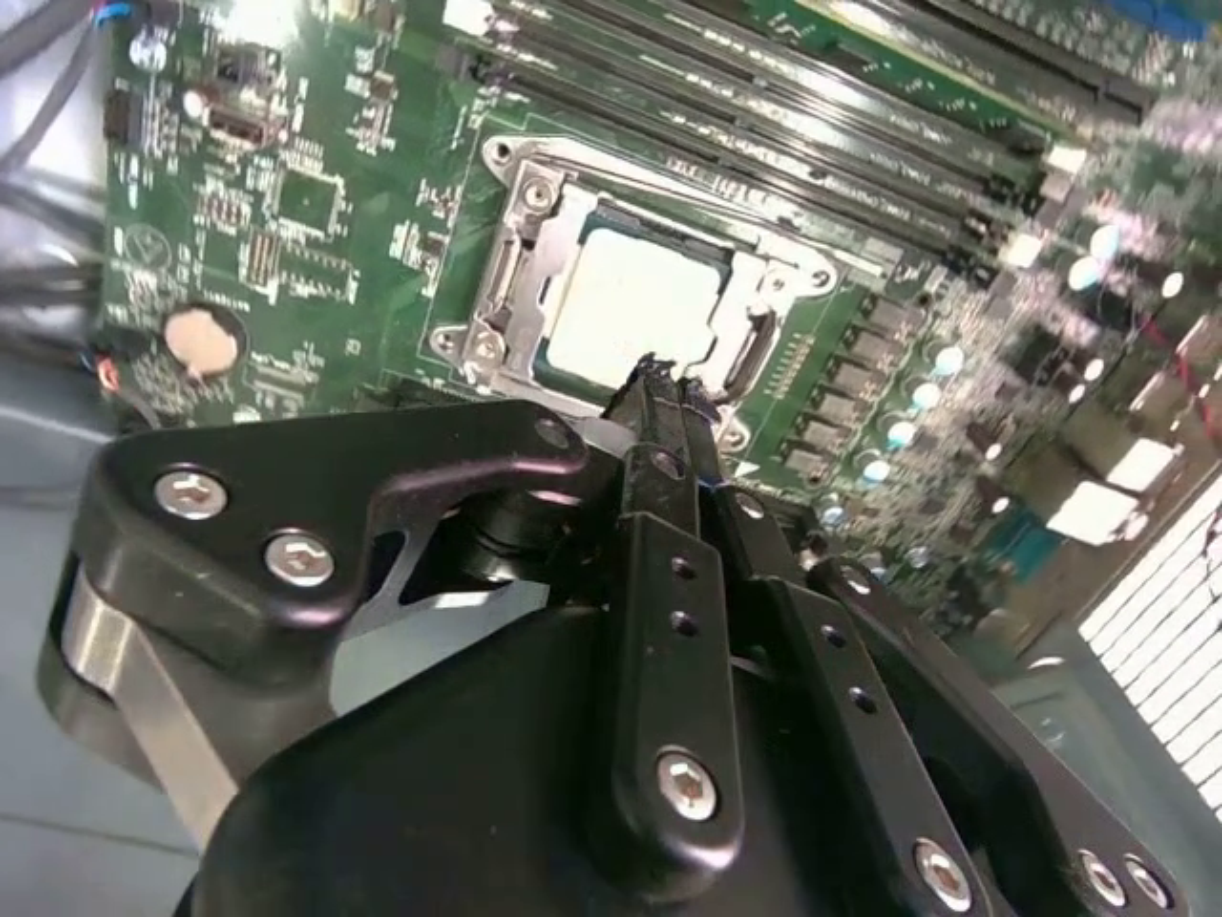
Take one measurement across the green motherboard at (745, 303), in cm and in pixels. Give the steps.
Real size ≈ 28.6 cm
Edge pixels: (104, 303), (1108, 303)
Size in pixels = 1108 - 104 = 1004 px
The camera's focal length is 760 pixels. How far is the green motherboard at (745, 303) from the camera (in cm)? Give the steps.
Distance = focal length · real size / size in pixels = 760 · 28.6 / 1004 = 21.6 cm
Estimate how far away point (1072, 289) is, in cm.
21.6
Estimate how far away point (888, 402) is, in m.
0.235
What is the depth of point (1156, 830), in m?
0.188
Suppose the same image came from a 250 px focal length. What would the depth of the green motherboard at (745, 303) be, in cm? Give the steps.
Distance = focal length · real size / size in pixels = 250 · 28.6 / 1004 = 7.1 cm
